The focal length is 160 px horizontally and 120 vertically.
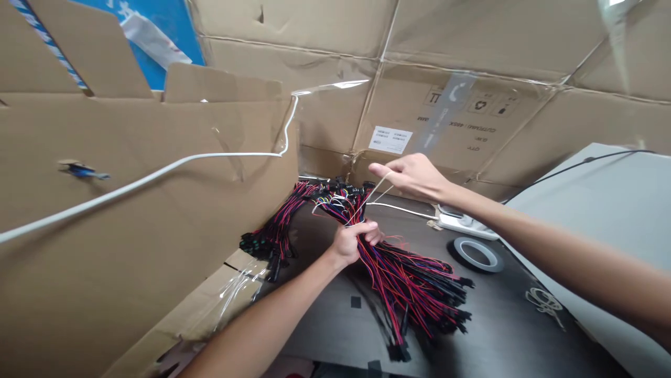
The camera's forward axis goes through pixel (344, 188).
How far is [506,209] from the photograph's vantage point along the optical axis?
0.20 m

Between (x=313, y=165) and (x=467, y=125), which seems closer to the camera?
(x=467, y=125)

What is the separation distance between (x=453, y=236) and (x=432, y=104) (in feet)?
1.53

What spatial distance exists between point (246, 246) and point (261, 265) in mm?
58

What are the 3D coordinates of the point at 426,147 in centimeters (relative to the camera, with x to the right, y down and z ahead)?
(22.3, -14.9, 44.9)

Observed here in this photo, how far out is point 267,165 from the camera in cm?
33.1

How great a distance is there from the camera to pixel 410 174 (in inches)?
8.52

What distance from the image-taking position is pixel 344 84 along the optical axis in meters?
0.39

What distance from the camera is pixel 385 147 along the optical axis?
0.48 metres

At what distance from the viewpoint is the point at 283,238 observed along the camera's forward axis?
1.239 feet

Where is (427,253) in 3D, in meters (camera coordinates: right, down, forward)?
(0.212, 0.220, 0.422)

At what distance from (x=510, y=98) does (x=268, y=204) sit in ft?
2.00

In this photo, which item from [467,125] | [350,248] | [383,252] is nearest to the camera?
[350,248]

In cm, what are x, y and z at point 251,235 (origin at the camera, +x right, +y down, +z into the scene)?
(-19.3, 13.1, 34.1)

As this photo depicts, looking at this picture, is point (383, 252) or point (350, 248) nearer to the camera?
point (350, 248)

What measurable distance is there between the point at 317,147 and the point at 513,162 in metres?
0.55

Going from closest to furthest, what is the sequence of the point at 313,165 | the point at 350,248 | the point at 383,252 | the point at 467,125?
the point at 350,248 → the point at 383,252 → the point at 467,125 → the point at 313,165

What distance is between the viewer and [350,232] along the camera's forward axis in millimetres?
262

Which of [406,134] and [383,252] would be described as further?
[406,134]

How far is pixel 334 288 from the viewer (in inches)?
11.70

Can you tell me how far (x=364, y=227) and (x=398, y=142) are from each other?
34.1cm

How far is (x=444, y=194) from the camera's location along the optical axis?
213 millimetres

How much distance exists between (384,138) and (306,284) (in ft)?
1.51
